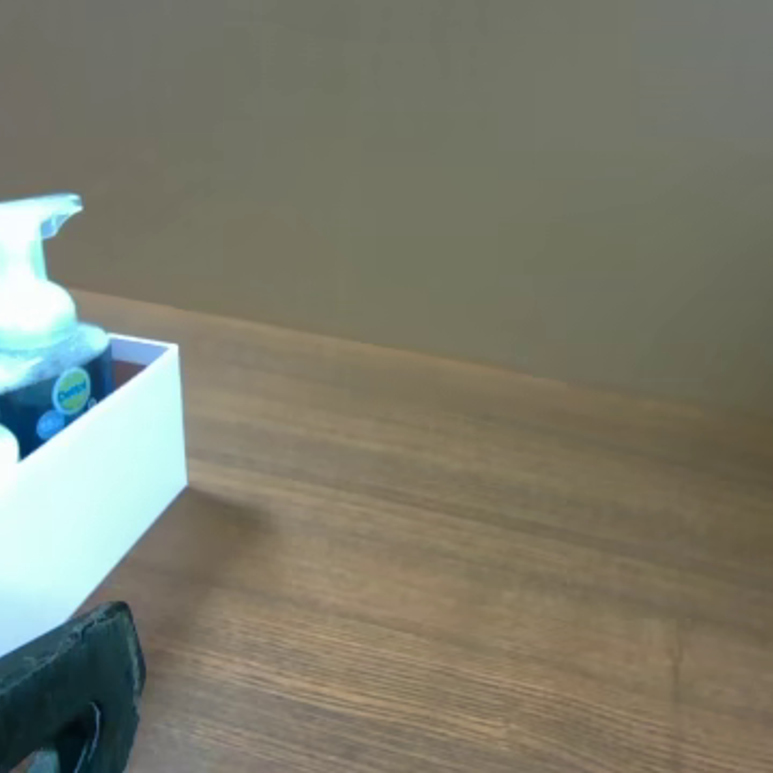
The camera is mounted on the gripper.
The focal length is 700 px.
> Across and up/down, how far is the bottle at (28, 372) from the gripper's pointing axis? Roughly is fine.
left 0.21 m; down 0.05 m
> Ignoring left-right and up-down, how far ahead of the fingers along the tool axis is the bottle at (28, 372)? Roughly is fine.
about 0.21 m
